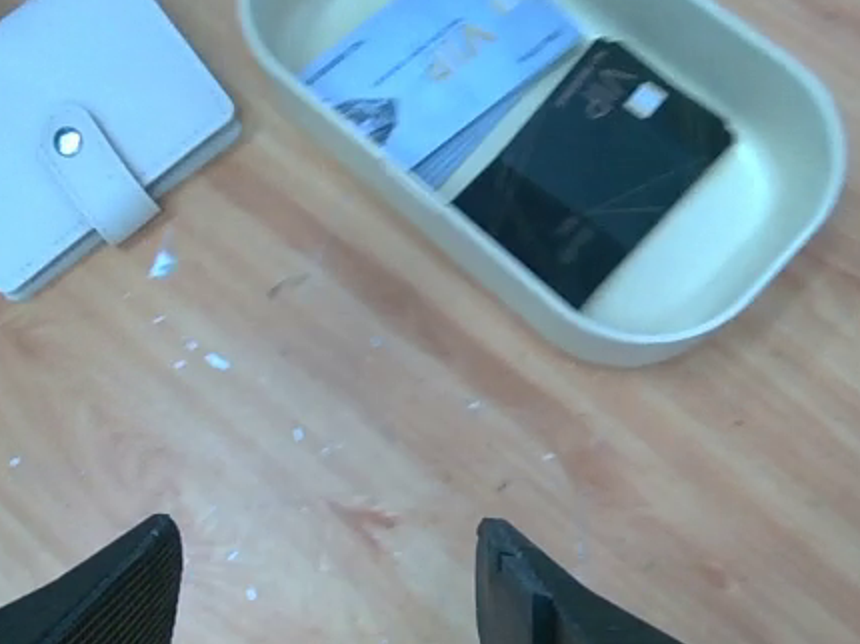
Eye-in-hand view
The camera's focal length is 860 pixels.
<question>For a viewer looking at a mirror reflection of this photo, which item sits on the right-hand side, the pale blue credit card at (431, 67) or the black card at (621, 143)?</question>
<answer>the pale blue credit card</answer>
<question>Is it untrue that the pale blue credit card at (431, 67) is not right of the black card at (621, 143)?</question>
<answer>no</answer>
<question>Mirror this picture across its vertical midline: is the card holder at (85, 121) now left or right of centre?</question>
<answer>right</answer>
